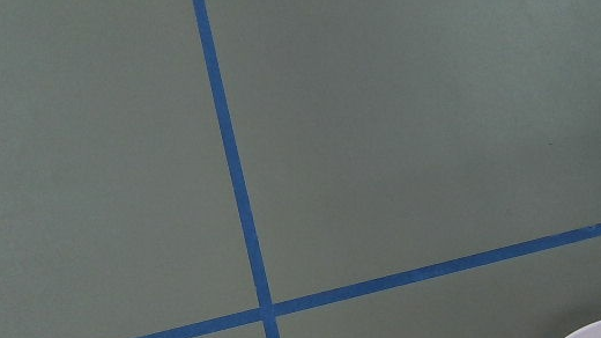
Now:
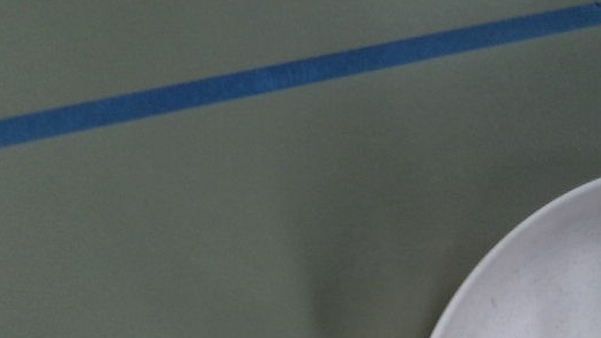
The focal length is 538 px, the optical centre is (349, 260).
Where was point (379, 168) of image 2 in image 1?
[477, 318]
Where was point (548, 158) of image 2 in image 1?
[569, 310]
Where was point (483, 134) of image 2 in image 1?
[532, 299]
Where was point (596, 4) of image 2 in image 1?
[590, 227]
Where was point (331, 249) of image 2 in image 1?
out of view
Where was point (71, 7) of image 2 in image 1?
[327, 244]
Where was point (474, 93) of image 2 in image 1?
[526, 277]
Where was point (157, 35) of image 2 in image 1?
[366, 255]
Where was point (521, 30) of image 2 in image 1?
[549, 244]
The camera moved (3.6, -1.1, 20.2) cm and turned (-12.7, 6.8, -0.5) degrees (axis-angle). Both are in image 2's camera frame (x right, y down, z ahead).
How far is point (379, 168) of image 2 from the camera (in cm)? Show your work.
Same point in image 1: (477, 318)
Lens distortion: small
Without the rotation = (477, 318) rotated by (12.7, -6.8, 0.5) degrees = (411, 199)
Shift in x = 411 − 379 = 32 px
Pixels from centre = 411 − 349 = 62 px
Depth = (focal length × move right − pixels from centre × move ahead) / shift = (538 × 3.6 − 62 × 20.2) / 32 = (1936.8 − 1252.4) / 32 = 684.4 / 32 = 21.4 cm
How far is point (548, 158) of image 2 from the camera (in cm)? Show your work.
Same point in image 1: (569, 310)
Lens distortion: small
Without the rotation = (569, 310) rotated by (12.7, -6.8, 0.5) degrees = (498, 192)
Shift in x = 498 − 548 = -50 px
Pixels from centre = 498 − 349 = 149 px
Depth = (focal length × move right − pixels from centre × move ahead) / shift = (538 × 3.6 − 149 × 20.2) / (-50) = (1936.8 − 3009.8) / (-50) = -1073 / (-50) = 21.5 cm
